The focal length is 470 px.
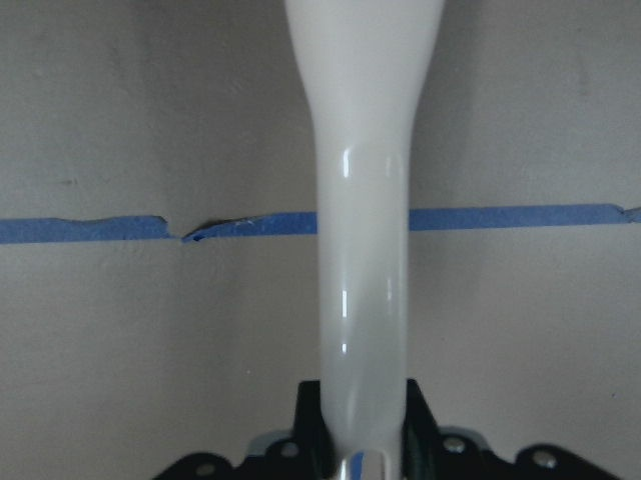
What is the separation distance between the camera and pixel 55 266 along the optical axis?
17.7 cm

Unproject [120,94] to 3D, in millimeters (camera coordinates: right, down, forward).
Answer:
(-66, -48, 152)

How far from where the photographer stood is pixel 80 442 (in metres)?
0.223

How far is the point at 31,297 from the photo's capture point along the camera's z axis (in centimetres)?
18.2

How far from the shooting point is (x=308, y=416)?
0.132 meters

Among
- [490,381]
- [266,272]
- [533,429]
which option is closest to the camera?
[266,272]

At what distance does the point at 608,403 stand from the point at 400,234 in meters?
0.225

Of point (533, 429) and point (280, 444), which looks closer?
point (280, 444)

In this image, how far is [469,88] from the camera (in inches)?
6.55

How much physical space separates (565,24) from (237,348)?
180 mm

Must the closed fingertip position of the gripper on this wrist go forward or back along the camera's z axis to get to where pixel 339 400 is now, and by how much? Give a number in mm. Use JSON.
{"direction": "back", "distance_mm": 34}

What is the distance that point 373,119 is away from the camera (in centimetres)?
11.1

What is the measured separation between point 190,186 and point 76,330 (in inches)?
3.21

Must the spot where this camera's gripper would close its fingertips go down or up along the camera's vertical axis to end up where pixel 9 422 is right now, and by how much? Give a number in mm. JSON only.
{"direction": "down", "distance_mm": 25}

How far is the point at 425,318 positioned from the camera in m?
0.215

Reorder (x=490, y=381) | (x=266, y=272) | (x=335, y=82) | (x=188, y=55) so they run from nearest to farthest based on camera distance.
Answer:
1. (x=335, y=82)
2. (x=188, y=55)
3. (x=266, y=272)
4. (x=490, y=381)

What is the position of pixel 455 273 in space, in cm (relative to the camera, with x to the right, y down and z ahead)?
(5.9, 1.4, 20.5)

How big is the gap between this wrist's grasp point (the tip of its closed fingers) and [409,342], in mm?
68

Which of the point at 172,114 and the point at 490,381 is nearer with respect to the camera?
the point at 172,114

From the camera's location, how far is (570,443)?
0.913ft

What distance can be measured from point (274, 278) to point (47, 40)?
11.3 cm

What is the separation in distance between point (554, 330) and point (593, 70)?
124mm

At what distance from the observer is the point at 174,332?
0.200 metres

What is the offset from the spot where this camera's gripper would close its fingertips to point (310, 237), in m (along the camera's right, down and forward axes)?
(-0.017, -0.059, 0.027)

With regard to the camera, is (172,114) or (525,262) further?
(525,262)

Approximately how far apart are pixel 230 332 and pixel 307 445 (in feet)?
0.315

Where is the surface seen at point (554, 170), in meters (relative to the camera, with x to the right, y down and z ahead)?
(0.094, -0.029, 0.187)
